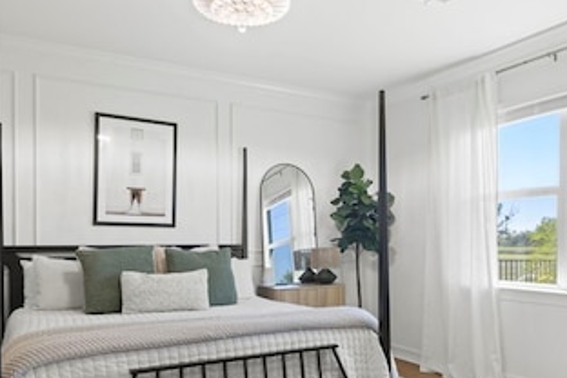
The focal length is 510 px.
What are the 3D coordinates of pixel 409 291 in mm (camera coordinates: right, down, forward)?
(1232, 1000, 4785)

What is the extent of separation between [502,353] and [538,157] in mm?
1511

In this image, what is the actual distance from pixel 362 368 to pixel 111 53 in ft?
10.0

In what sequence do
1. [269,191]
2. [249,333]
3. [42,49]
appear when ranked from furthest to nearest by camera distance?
[269,191]
[42,49]
[249,333]

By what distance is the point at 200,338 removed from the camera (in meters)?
2.33

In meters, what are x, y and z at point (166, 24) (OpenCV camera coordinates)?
(-0.76, -1.07, 3.65)

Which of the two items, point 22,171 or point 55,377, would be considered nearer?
point 55,377

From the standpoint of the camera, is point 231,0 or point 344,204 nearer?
point 231,0

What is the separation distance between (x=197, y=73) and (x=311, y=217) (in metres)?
1.67

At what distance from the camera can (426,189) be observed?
4612 millimetres

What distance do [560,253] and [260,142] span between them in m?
2.72

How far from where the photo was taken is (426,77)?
466 cm

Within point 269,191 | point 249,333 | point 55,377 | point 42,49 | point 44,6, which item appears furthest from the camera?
point 269,191

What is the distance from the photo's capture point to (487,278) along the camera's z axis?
3.81 metres

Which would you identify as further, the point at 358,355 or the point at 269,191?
the point at 269,191

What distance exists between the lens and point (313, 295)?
443cm

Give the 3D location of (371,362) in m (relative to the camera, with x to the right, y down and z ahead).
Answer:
(0.49, 0.95, 2.67)

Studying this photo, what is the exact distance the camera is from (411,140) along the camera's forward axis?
191 inches

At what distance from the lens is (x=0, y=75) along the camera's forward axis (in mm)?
3906

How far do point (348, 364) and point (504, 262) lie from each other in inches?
75.0

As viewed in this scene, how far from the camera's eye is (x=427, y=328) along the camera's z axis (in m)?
4.29

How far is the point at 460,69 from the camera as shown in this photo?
14.2ft

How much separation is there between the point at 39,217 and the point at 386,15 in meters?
2.84
